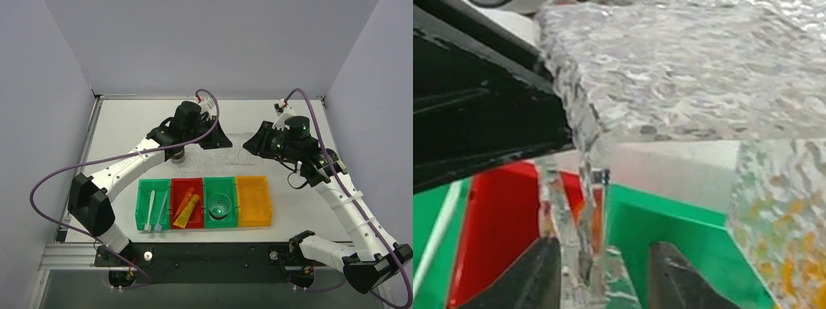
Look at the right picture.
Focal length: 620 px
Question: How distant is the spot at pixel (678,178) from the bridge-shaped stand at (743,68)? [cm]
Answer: I'd say 31.1 cm.

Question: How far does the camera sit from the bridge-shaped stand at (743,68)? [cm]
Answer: Around 15.1 cm.

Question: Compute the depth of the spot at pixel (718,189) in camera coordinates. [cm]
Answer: About 44.0 cm.

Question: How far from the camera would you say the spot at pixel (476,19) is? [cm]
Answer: It's about 20.2 cm away.

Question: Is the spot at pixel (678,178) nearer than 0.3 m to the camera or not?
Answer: no

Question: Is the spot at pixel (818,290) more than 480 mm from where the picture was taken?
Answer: no

